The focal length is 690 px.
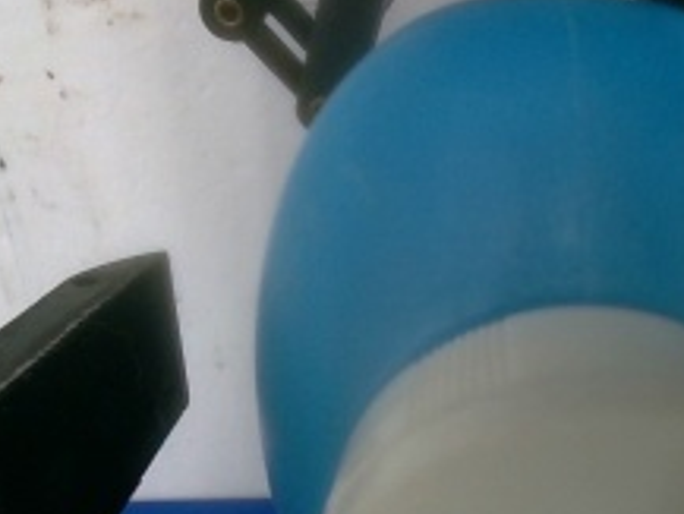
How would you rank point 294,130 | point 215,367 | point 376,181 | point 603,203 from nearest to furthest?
1. point 603,203
2. point 376,181
3. point 294,130
4. point 215,367

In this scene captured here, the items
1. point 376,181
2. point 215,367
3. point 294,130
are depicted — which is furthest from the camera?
point 215,367

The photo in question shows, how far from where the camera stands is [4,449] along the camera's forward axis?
0.070m

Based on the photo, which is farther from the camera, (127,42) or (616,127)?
(127,42)

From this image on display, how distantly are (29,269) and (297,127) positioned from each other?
12.7cm

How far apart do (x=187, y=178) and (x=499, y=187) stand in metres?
0.216

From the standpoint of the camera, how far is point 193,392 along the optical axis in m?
0.295

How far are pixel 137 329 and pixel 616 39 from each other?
0.075 m

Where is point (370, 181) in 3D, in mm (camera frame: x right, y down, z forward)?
(4, -11, 96)

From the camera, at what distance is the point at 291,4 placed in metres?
0.126

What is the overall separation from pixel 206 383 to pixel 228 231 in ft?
0.217

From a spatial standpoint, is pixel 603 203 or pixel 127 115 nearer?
pixel 603 203

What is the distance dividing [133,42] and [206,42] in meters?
0.027

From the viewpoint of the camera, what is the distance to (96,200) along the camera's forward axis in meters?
0.281

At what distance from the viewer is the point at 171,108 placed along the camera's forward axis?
26.5 centimetres

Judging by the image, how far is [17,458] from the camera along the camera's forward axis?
2.84 inches

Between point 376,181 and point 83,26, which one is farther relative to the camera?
point 83,26

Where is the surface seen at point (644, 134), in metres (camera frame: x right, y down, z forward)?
(0.040, -0.016, 0.087)

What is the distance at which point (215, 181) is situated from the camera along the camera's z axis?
0.269 m

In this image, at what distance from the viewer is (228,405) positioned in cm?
29.4

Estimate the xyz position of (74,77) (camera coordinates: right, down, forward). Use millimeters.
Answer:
(-99, -67, 269)

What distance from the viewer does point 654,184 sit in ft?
0.278

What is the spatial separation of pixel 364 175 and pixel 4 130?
0.751 ft
